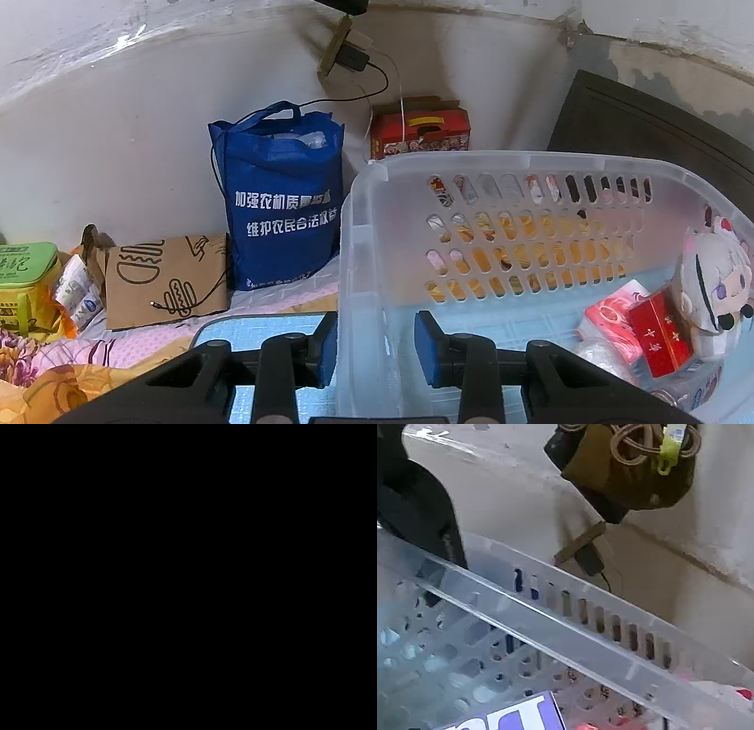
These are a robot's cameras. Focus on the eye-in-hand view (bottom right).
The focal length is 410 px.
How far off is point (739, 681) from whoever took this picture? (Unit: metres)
0.313 metres.
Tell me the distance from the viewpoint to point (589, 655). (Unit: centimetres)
17.7 centimetres.
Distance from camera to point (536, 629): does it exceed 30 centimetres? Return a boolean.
False
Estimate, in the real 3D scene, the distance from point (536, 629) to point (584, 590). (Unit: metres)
0.181 metres.
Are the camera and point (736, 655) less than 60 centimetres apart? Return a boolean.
False
